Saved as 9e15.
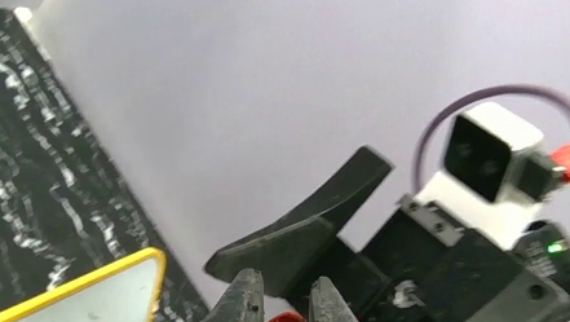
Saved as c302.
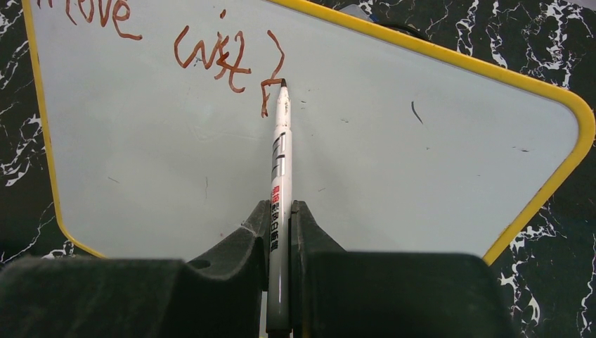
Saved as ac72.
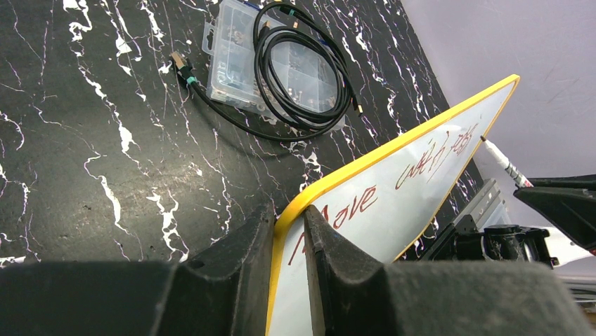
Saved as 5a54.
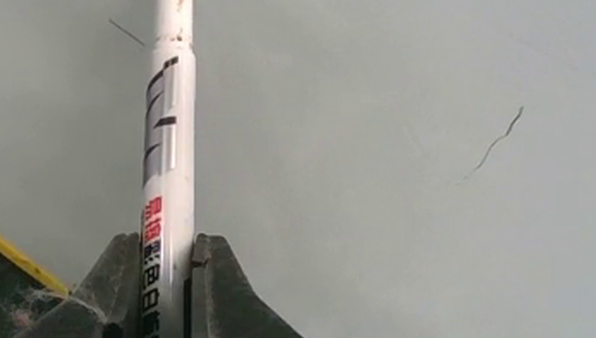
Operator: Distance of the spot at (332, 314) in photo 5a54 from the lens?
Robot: Approx. 8.1 inches
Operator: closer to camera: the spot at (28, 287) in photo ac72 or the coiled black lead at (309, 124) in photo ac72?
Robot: The spot at (28, 287) in photo ac72
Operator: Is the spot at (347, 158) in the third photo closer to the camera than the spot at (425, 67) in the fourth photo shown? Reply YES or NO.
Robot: NO
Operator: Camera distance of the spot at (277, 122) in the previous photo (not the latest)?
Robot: Approx. 16.9 inches
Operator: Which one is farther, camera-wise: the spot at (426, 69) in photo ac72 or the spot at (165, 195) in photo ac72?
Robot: The spot at (426, 69) in photo ac72
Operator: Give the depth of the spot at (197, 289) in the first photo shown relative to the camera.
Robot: Approx. 33.8 inches
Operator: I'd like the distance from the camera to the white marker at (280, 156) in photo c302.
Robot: Approx. 5.9 inches
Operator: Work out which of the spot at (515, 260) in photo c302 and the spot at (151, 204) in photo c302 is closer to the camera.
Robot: The spot at (151, 204) in photo c302
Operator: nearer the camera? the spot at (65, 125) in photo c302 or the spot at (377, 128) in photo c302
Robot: The spot at (377, 128) in photo c302
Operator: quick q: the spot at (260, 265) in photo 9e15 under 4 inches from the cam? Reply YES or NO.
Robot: NO
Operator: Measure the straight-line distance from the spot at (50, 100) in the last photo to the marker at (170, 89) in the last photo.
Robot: Approx. 2.9 inches
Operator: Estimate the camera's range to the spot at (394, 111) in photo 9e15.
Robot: Approx. 30.1 inches
